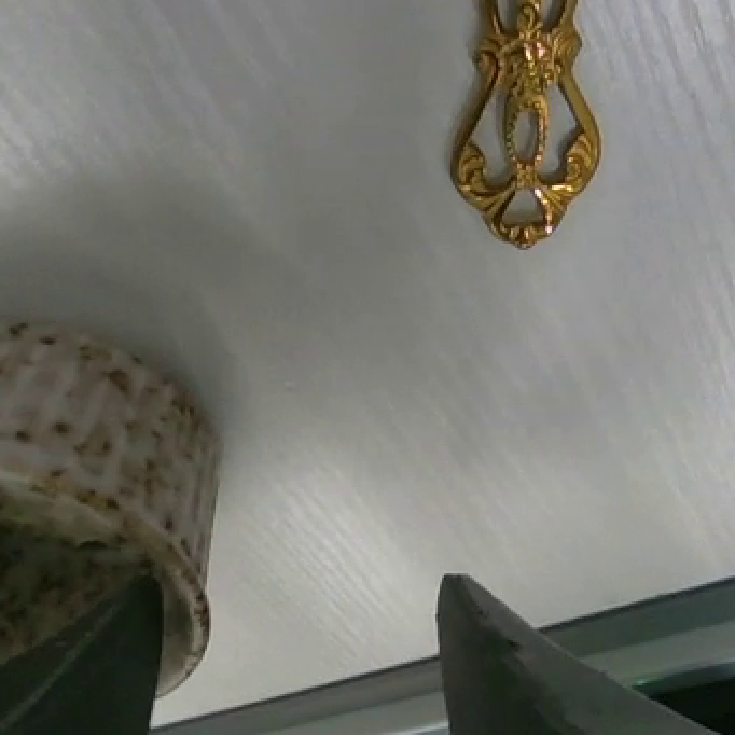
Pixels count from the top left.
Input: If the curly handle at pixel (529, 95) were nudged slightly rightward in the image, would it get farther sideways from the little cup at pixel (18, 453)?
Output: Yes
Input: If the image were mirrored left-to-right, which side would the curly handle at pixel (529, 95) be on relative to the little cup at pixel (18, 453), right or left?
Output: Left
